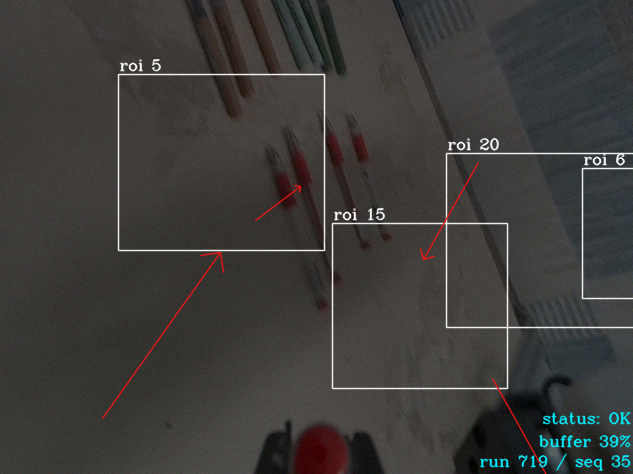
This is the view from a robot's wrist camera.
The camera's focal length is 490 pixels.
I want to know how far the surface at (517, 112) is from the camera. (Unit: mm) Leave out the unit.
756

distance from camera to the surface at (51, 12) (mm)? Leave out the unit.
299

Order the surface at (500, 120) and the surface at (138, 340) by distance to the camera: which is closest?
surface at (138, 340)

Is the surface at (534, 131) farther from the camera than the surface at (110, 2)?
yes

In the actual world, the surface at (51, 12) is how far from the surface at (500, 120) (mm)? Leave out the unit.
662

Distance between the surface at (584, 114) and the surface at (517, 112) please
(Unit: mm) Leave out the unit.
93

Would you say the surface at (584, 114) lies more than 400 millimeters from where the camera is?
yes

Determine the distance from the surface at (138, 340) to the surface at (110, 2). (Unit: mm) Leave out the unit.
217

